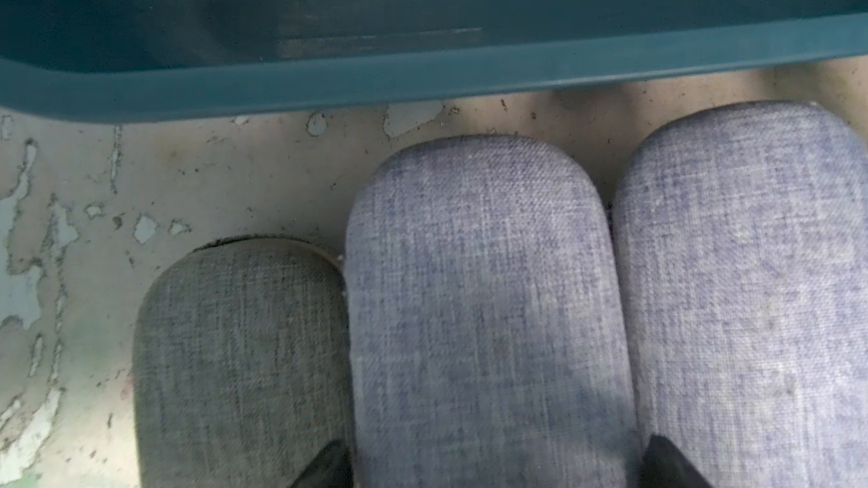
If we want the gripper farther from the grey case seen at (243, 352), do we nudge it right or left? -> Right.
Compared to the grey case seen at (243, 352), does the lavender case seen at (487, 320) lie to the left or the right in this wrist-camera image? -> Right.
